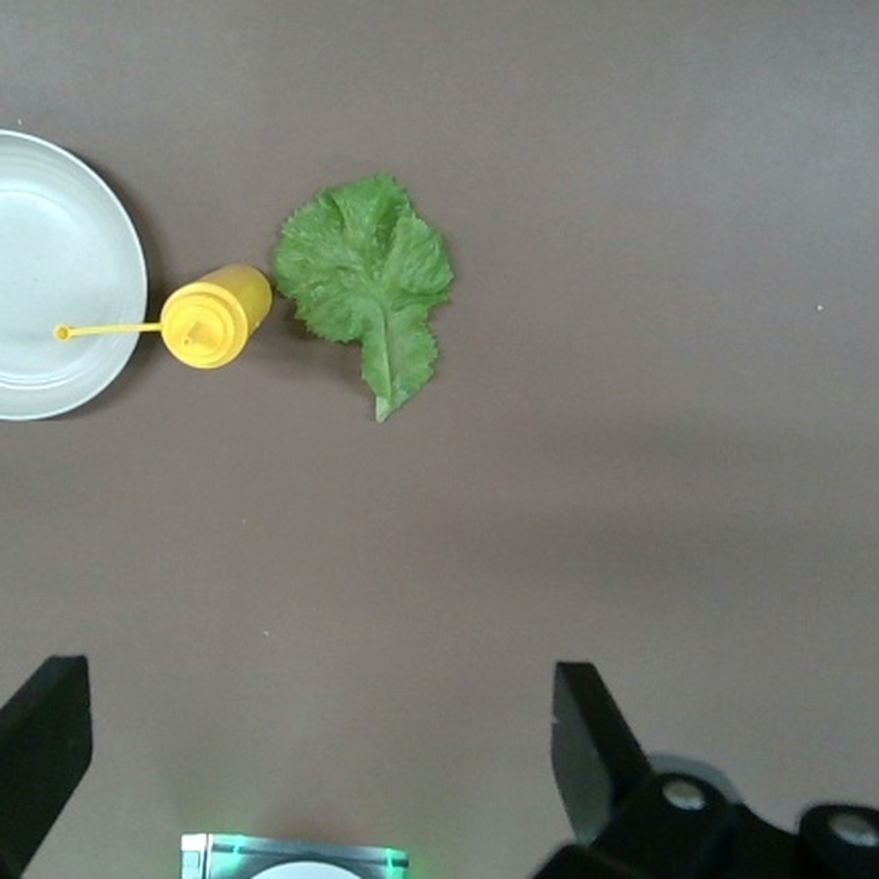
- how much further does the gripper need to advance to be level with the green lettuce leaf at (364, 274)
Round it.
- 40 centimetres
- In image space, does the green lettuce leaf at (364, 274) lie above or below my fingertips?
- above
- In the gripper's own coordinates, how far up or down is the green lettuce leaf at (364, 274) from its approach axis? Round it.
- up by 10 centimetres
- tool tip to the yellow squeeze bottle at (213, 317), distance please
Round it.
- 28 centimetres
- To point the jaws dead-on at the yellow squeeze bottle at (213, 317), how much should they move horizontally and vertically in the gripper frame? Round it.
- left by 8 centimetres, up by 7 centimetres
